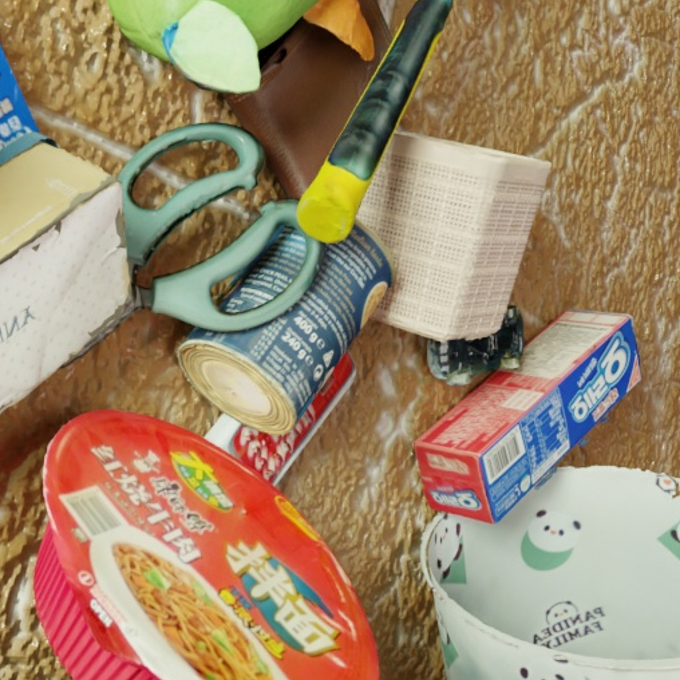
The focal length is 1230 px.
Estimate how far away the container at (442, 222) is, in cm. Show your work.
Endpoints: (474, 145), (414, 334)
True size: about 11.8 cm
Size in pixels = sqrt((474 - 414)^2 + (334 - 145)^2) = 198 px
Distance from the camera = focal length * true size / size in pixels = 1230 * 11.8 / 198 = 73.3 cm
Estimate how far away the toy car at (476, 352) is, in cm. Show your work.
Endpoints: (429, 371), (523, 331)
True size: about 6.9 cm
Size in pixels = sqrt((523 - 429)^2 + (371 - 331)^2) = 102 px
Distance from the camera = focal length * true size / size in pixels = 1230 * 6.9 / 102 = 83.2 cm
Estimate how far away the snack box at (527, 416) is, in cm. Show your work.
Endpoints: (430, 505), (632, 322)
True size: about 19.0 cm
Size in pixels = sqrt((632 - 430)^2 + (505 - 322)^2) = 273 px
Distance from the camera = focal length * true size / size in pixels = 1230 * 19.0 / 273 = 85.6 cm
